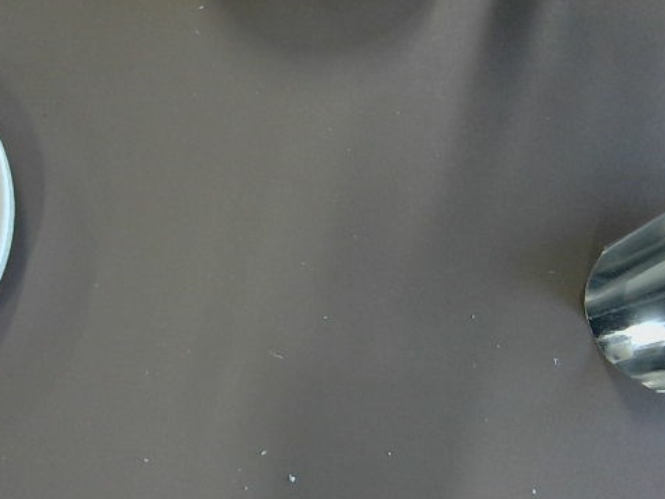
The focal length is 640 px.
Operator: Between point (123, 88) and point (616, 425), which is further from where the shot was taken?
Robot: Point (123, 88).
Operator: Could you tell me how far apart point (75, 407) and point (156, 11) really are? (Unit: millimetres)
Robot: 227 mm.
Operator: Who's farther from the camera here, point (75, 407) or point (547, 492)?
Robot: Point (75, 407).
Operator: Estimate the camera's range to point (384, 437). (Unit: millimetres)
Robot: 315 mm.
Operator: In this picture, how far from the camera is point (369, 277)? (Unit: millimetres)
Robot: 328 mm.
Operator: dist point (616, 425) to point (547, 492)? (Unit: millimetres)
Robot: 46 mm.
Operator: What distance is point (156, 11) from the camera at? (Unit: millimetres)
Robot: 372 mm.
